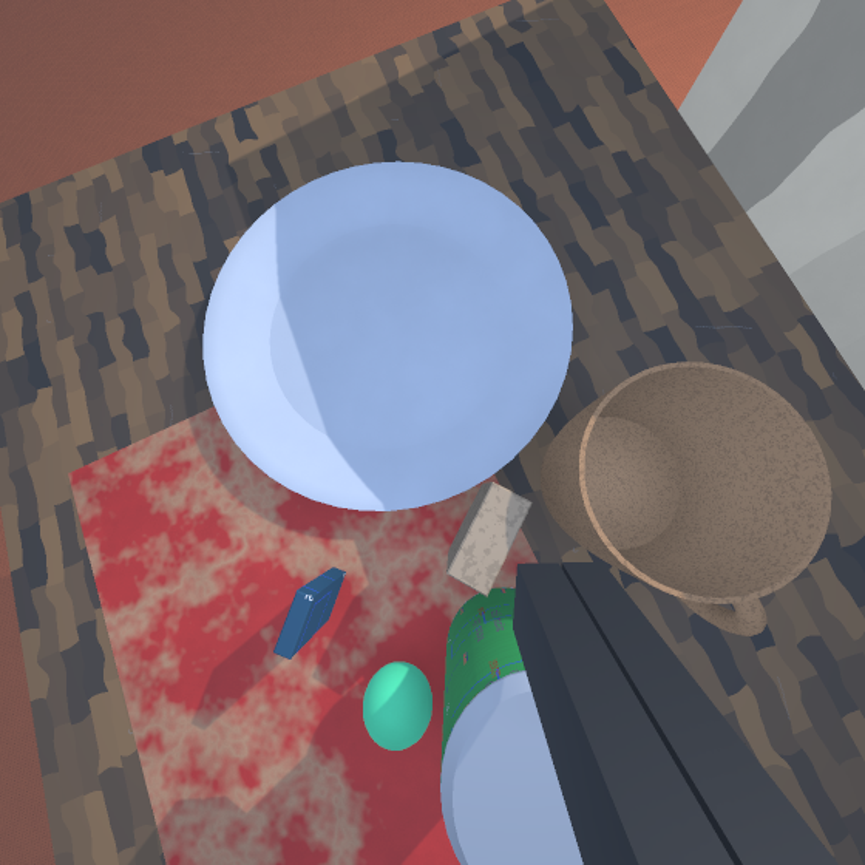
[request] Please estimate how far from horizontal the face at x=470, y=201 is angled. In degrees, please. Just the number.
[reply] 21
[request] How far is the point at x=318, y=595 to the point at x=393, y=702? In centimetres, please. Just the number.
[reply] 6.8
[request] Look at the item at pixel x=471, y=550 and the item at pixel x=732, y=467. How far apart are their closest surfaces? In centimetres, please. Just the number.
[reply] 1.6
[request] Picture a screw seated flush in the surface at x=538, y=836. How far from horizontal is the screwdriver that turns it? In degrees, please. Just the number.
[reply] 90
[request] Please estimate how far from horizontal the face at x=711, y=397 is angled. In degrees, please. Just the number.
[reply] 89
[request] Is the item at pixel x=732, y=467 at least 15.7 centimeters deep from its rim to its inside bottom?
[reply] no
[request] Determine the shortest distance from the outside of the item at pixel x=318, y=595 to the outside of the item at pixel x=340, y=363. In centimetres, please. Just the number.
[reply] 4.1
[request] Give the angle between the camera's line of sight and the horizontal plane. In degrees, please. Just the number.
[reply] 80
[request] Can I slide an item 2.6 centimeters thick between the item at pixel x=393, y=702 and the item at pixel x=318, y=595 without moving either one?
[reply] yes
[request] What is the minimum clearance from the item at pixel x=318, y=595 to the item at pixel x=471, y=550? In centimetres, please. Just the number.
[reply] 7.0
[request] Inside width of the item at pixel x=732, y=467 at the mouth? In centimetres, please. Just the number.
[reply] 9.5
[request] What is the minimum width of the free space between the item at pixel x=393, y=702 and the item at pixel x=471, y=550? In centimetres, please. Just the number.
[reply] 6.6
